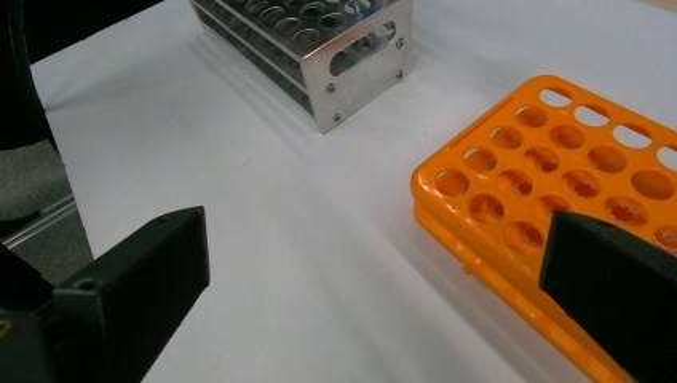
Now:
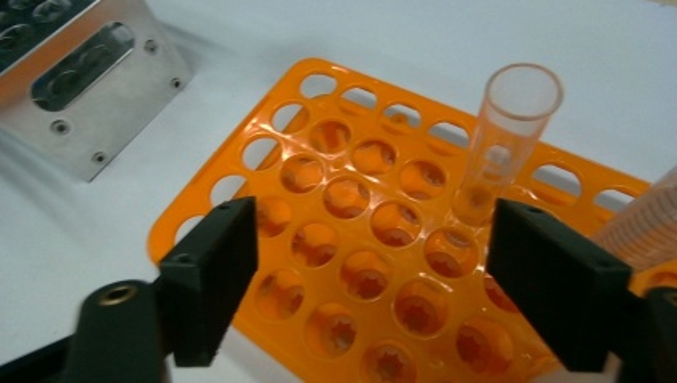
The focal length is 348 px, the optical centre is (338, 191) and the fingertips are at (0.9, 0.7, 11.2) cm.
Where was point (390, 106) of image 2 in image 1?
[621, 124]
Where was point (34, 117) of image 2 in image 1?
[324, 77]
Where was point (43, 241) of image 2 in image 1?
[289, 168]
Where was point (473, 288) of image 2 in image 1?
out of view
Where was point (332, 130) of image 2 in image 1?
[566, 133]
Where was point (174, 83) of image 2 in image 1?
[399, 74]
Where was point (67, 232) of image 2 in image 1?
[306, 165]
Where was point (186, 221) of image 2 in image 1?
[443, 171]
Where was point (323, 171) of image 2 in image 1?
[559, 160]
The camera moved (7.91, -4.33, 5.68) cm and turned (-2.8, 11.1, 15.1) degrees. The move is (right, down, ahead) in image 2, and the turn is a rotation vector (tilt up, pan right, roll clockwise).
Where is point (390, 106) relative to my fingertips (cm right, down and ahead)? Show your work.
In image 1: (621, 124)
Lens distortion: small
Without the rotation = (621, 124) rotated by (2.8, -11.1, -15.1) degrees = (502, 59)
Shift in x = 502 - 390 = 112 px
Pixels from centre = 502 - 338 = 164 px
Depth = (focal length · move right - pixels from centre · move ahead) / shift = (348 · 7.91 - 164 · 5.68) / 112 = (2752.68 - 931.52) / 112 = 1821.16 / 112 = 16.3 cm
Right of the camera = (x - centre x) · depth / focal length = (390 - 338) · 16.3 / 348 = 2.4 cm
Down from the camera = (y - centre y) · depth / focal length = (106 - 191) · 16.3 / 348 = -4.0 cm
From the fingertips = (right, down, depth) - fingertips = (2.4, -4.0, 16.3) - (0.9, 0.7, 11.2) = (1.5, -4.7, 5.1) cm
Would closing now pinch that exact spot? no
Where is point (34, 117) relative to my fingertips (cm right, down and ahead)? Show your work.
In image 1: (324, 77)
Lens distortion: small
Without the rotation = (324, 77) rotated by (2.8, -11.1, -15.1) degrees = (221, 71)
Shift in x = 221 - 34 = 187 px
Pixels from centre = 221 - 338 = -117 px
Depth = (focal length · move right - pixels from centre · move ahead) / shift = (348 · 7.91 - (-117) · 5.68) / 187 = (2752.68 - (-664.56)) / 187 = 3417.24 / 187 = 18.3 cm
Right of the camera = (x - centre x) · depth / focal length = (34 - 338) · 18.3 / 348 = -16.0 cm
Down from the camera = (y - centre y) · depth / focal length = (117 - 191) · 18.3 / 348 = -3.9 cm
From the fingertips = (right, down, depth) - fingertips = (-16.0, -3.9, 18.3) - (0.9, 0.7, 11.2) = (-16.9, -4.6, 7.1) cm
Would closing now pinch that exact spot? no
